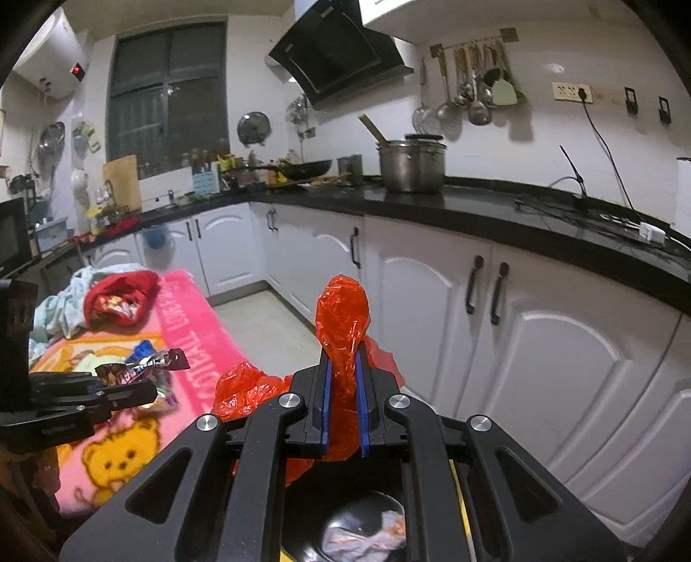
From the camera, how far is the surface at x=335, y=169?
151.4 cm
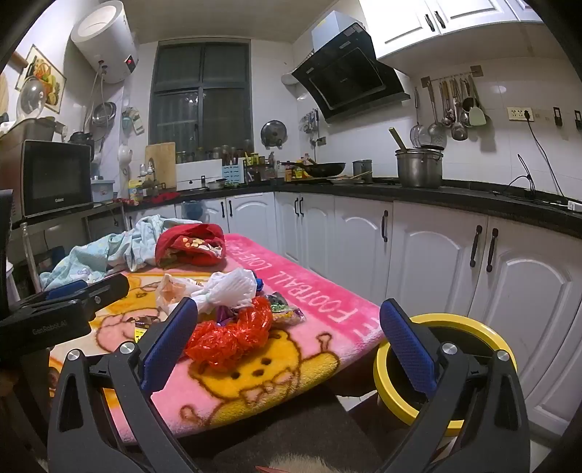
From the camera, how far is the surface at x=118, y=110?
130.8 cm
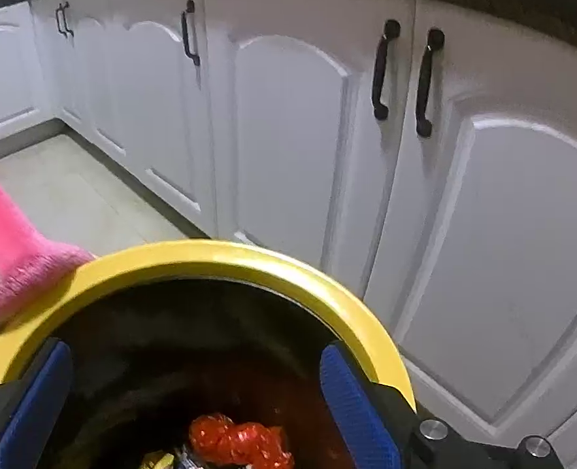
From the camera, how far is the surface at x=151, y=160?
103.5 cm
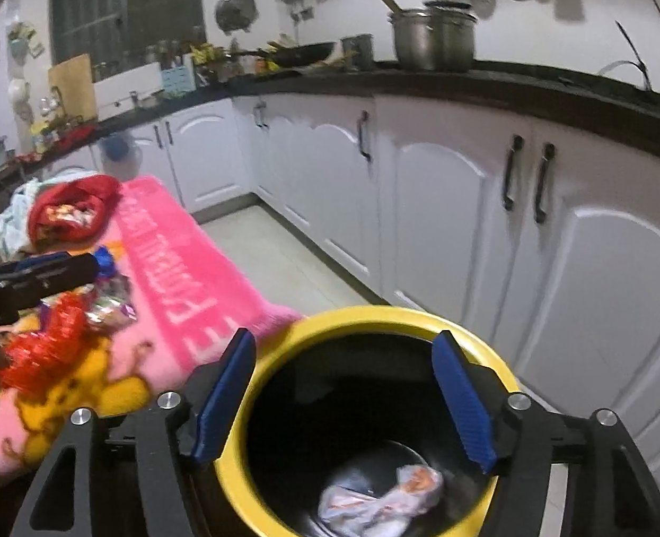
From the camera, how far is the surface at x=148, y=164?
148.2 cm
